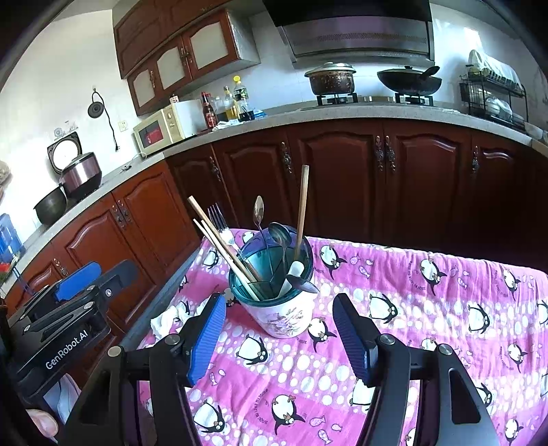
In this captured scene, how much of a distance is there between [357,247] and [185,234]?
122.8cm

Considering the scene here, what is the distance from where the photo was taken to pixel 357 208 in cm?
90.0

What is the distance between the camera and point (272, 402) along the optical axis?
0.763 ft

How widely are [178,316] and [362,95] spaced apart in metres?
1.387

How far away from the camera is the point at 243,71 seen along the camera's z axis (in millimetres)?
1094

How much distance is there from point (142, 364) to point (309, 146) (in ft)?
2.912

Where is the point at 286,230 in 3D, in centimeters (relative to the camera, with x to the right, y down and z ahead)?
(1.4, -1.9, 30.0)

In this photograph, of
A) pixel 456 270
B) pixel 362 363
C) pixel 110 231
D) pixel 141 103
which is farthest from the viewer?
pixel 141 103

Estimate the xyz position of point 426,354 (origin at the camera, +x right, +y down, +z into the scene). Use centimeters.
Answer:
(6.5, 4.7, 6.4)

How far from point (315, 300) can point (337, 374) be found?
0.475 ft

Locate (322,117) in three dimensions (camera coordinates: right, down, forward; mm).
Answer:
(175, -480, 691)

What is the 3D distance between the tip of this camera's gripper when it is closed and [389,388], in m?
0.088

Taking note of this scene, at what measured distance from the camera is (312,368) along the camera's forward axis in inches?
10.38

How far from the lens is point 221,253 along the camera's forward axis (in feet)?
0.924

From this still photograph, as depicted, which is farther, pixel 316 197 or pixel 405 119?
pixel 316 197

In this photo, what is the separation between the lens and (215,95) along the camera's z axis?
3.603 ft

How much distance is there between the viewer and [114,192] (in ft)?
2.719

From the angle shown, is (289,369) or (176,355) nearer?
(176,355)

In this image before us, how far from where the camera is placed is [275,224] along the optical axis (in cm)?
30.4

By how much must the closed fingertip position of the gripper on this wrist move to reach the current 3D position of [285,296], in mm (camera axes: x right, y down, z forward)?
(10, 26, 118)

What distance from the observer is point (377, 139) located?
2.213 ft

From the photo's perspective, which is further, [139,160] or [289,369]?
[139,160]

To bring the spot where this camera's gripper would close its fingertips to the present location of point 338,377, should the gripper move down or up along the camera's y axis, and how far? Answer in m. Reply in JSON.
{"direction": "down", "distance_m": 0.149}

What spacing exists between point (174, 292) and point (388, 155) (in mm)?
1363

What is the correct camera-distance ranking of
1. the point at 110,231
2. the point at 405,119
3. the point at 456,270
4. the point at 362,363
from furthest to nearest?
the point at 110,231 > the point at 405,119 > the point at 456,270 > the point at 362,363

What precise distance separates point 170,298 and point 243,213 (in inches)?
27.35

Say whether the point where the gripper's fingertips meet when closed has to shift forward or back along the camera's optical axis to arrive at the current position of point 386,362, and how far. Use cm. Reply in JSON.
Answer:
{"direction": "back", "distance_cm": 6.8}
